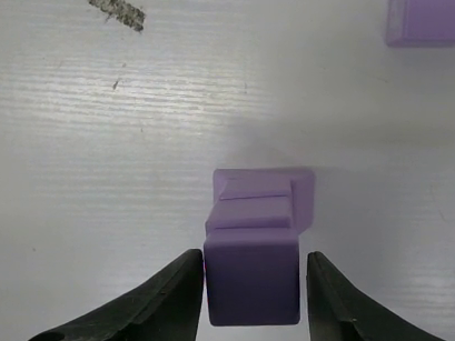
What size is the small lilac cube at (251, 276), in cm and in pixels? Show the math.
Physical span ≈ 3.1 cm
Edges: (251, 229), (251, 324)
Span in the image = 324 - 229 = 95 px
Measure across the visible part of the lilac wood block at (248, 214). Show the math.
Physical span ≈ 2.9 cm
Edges: (208, 217), (291, 211)
Span in the image = √((291 - 208)² + (217 - 211)²) = 83 px
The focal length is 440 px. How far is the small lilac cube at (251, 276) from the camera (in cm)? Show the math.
Distance = focal length × physical span / span in the image = 440 × 3.1 / 95 = 14.4 cm
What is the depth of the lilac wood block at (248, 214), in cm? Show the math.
Distance = focal length × physical span / span in the image = 440 × 2.9 / 83 = 15.4 cm
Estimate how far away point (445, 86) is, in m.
0.217
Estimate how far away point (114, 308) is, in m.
0.093
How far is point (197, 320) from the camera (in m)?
0.141
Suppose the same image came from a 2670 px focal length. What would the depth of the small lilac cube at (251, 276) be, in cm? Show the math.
Distance = focal length × physical span / span in the image = 2670 × 3.1 / 95 = 87.1 cm
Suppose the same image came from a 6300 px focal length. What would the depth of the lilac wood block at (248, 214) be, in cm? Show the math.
Distance = focal length × physical span / span in the image = 6300 × 2.9 / 83 = 220.1 cm
